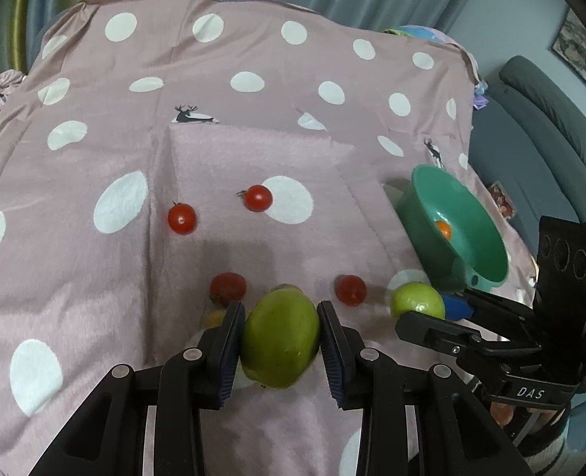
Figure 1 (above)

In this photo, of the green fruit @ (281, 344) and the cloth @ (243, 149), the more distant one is the cloth.
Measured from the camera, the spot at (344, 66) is fifty centimetres away.
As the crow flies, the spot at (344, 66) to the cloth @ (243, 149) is forty-three centimetres.
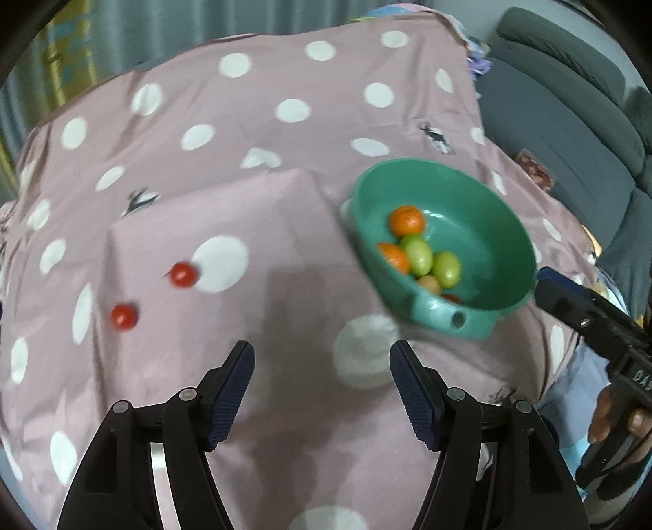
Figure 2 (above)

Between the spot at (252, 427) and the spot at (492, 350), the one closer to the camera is the spot at (252, 427).
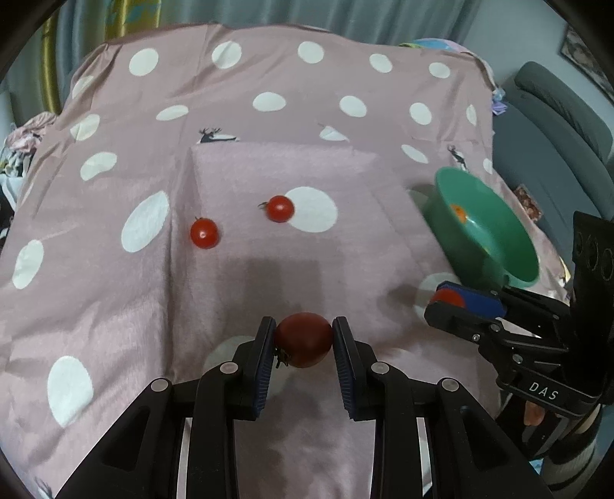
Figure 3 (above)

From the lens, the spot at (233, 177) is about twenty-six centimetres away.
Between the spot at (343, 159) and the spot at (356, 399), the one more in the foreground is the spot at (356, 399).
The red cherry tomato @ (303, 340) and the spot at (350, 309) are twelve centimetres apart.
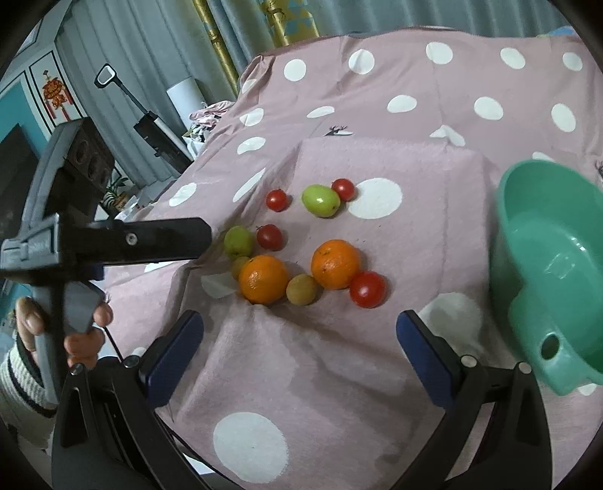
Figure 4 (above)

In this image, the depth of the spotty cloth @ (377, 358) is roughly thirteen centimetres.
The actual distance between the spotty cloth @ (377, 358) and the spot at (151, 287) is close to thirty centimetres.
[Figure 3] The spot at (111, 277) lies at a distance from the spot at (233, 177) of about eighteen centimetres.
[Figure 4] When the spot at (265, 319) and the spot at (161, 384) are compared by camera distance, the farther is the spot at (265, 319).
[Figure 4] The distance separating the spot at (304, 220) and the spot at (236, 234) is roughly eight centimetres.
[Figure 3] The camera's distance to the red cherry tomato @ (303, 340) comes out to ten centimetres.
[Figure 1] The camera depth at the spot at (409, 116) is fifty-six centimetres.
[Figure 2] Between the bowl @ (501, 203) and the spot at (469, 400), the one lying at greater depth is the bowl @ (501, 203).
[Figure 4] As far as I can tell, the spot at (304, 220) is twenty-eight centimetres from the camera.
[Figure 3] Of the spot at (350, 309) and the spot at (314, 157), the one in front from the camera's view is the spot at (350, 309).
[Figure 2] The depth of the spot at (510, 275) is twenty-three centimetres.
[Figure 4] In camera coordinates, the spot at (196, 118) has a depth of sixty-five centimetres.
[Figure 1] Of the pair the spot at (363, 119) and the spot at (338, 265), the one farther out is the spot at (363, 119).
